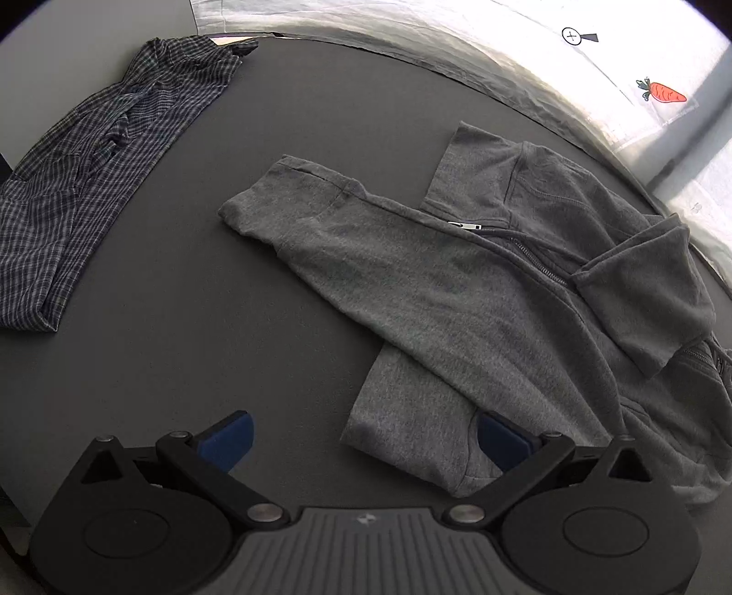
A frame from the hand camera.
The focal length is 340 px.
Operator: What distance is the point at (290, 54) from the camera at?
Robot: 0.387m
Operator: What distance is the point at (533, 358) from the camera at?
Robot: 0.233m
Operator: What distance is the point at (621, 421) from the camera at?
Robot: 0.224m
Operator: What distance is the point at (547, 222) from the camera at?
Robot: 0.298m
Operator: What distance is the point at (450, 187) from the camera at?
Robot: 0.305m
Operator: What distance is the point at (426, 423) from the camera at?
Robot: 0.214m
